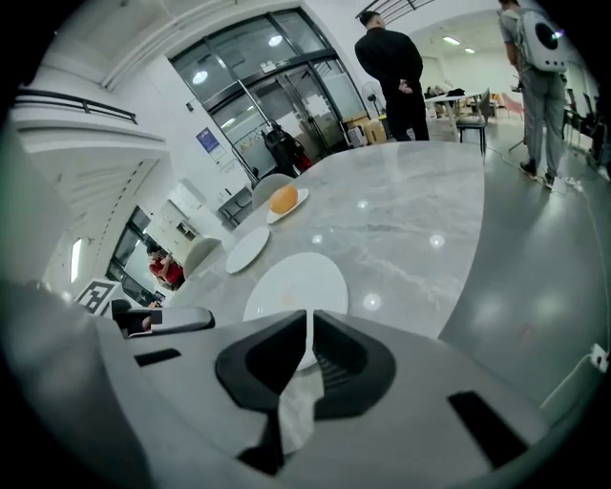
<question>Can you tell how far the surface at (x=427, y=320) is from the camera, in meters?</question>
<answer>Maybe 0.10 meters.</answer>
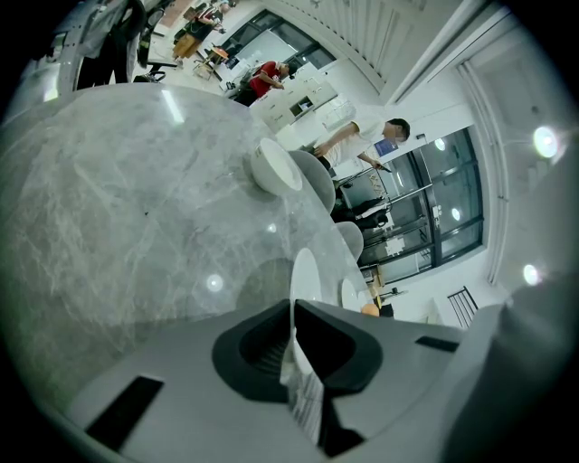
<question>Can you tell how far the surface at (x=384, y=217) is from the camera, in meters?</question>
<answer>Maybe 1.63 meters.</answer>
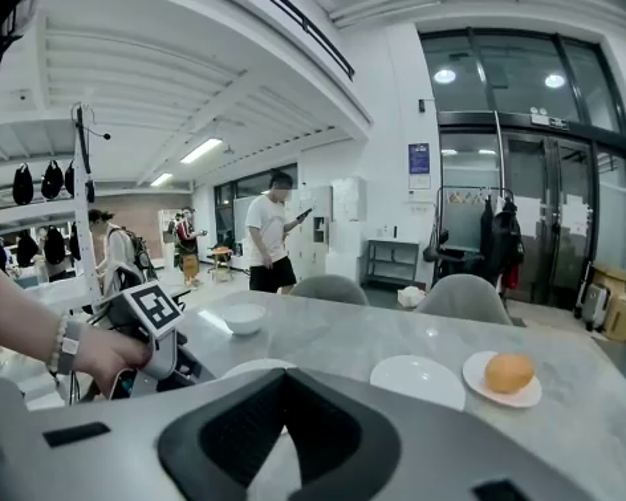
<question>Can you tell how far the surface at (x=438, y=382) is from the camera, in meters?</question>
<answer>Maybe 0.27 meters.</answer>
